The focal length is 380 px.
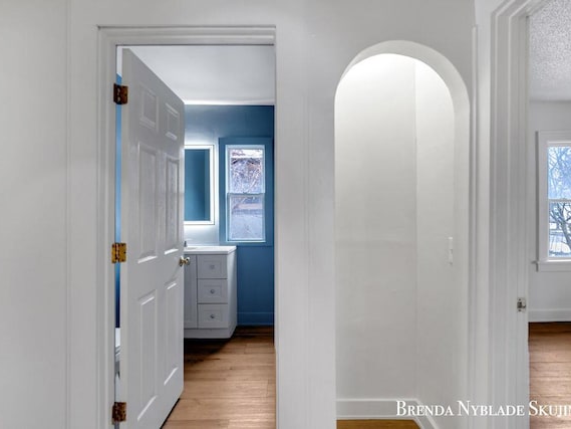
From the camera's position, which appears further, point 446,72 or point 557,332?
point 557,332

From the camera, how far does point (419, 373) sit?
225 centimetres

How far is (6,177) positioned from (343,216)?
1.73 metres

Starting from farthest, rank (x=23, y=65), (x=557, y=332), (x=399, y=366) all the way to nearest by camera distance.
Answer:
(x=557, y=332), (x=399, y=366), (x=23, y=65)

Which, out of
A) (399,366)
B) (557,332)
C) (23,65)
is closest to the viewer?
(23,65)

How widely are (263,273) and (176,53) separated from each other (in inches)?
94.5

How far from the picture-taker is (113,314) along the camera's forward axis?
179cm

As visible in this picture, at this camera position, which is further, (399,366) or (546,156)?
(546,156)

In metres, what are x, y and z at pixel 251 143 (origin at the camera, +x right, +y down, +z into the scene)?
(-0.39, -0.81, 4.31)

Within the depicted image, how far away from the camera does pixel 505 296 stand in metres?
1.59

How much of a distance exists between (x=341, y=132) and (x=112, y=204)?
135 cm

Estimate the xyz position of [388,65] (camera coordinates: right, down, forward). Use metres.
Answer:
(0.62, -0.89, 2.28)

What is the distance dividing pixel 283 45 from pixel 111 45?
81cm

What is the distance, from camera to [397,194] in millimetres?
2305

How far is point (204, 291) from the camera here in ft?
12.3

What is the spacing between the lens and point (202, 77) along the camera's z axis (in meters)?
3.54

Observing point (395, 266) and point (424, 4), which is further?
point (395, 266)

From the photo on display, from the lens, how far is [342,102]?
90.3 inches

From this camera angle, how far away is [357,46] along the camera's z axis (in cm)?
173

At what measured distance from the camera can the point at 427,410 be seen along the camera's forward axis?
213 centimetres

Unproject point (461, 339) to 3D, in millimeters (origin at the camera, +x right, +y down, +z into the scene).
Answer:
(828, 587, 1785)

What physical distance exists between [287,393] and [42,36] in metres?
1.96

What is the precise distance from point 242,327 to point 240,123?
230 centimetres
